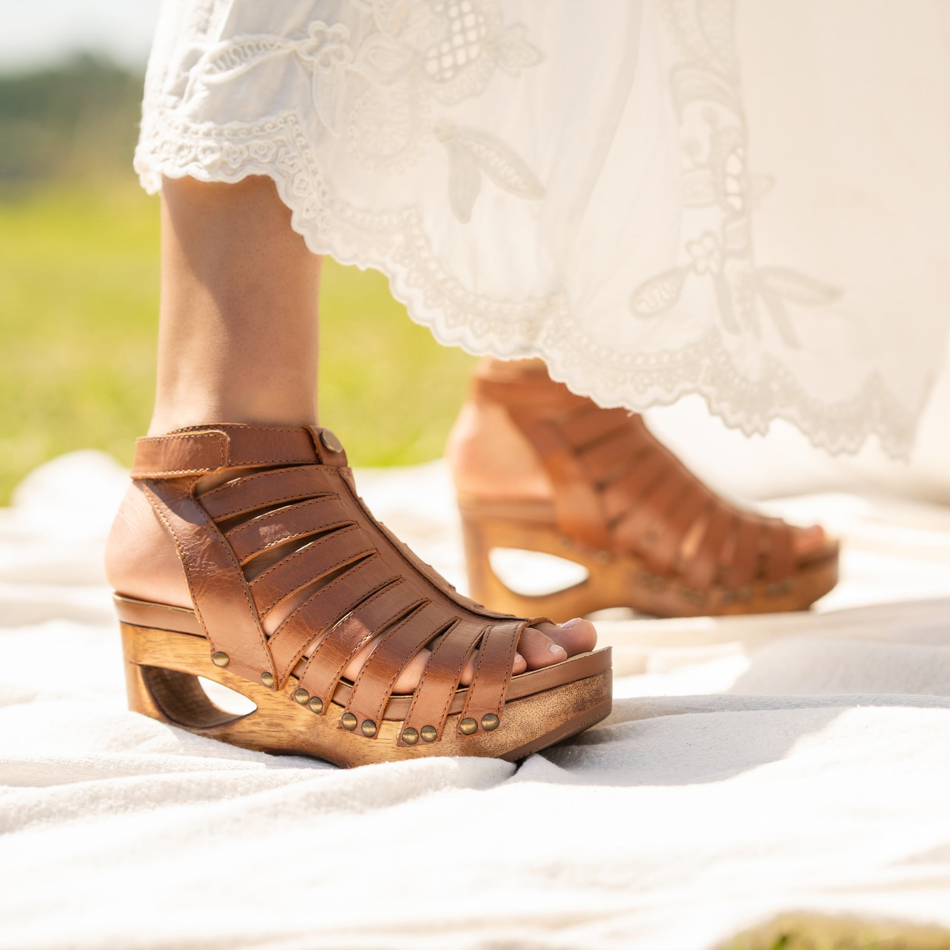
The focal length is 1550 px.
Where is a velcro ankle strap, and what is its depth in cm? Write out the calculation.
Position in the image: (232, 449)
Opposite edges: (136, 455), (337, 443)
Apparent size = sqrt((337 - 136)**2 + (455 - 443)**2) = 201 px
True size ~ 10.2 cm
Distance from the camera = focal length * true size / apparent size = 1550 * 10.2 / 201 = 78.7 cm
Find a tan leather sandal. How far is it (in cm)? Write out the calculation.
Position in the image: (331, 617)
Opposite edges: (134, 477), (559, 739)
Apparent size = sqrt((559 - 134)**2 + (739 - 477)**2) = 499 px
True size ~ 25.0 cm
Distance from the camera = focal length * true size / apparent size = 1550 * 25.0 / 499 = 77.7 cm
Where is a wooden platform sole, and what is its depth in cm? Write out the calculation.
Position in the image: (325, 733)
Opposite edges: (127, 688), (602, 718)
Apparent size = sqrt((602 - 127)**2 + (718 - 688)**2) = 476 px
True size ~ 23.9 cm
Distance from the camera = focal length * true size / apparent size = 1550 * 23.9 / 476 = 77.8 cm
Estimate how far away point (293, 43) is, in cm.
76.4
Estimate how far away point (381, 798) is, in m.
0.706
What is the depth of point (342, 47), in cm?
77.3
